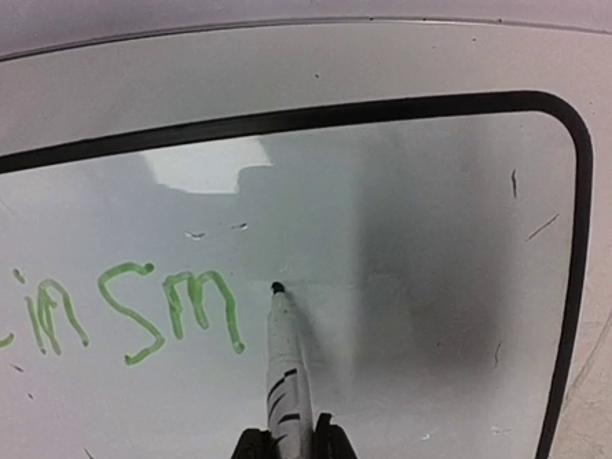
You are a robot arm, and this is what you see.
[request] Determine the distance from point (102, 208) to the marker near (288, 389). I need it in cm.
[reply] 7.6 cm
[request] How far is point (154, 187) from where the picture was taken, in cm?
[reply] 12.9 cm
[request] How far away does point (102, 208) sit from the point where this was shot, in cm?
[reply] 13.2 cm
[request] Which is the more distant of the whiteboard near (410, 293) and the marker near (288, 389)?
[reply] The whiteboard
